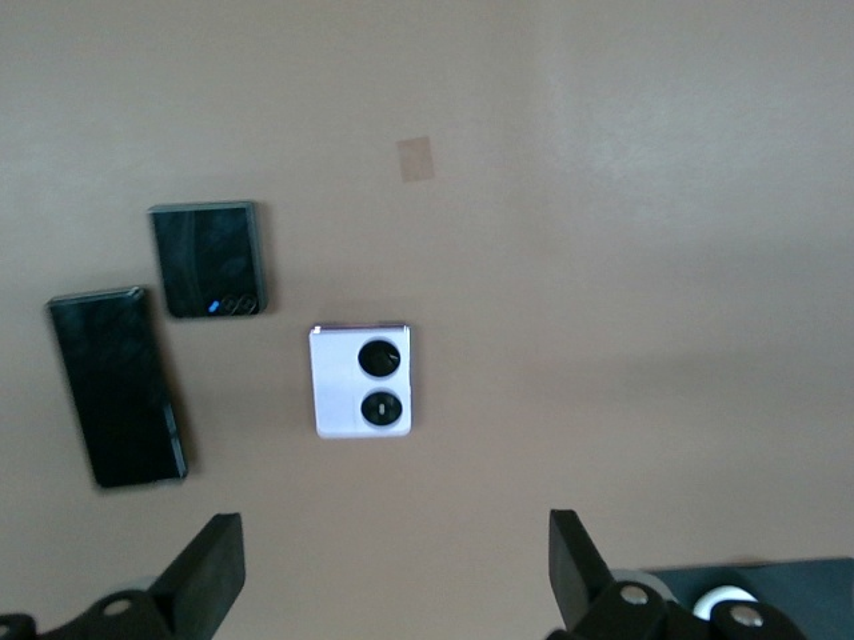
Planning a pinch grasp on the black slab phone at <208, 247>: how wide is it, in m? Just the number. 0.073
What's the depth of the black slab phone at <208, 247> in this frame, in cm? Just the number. 37.2
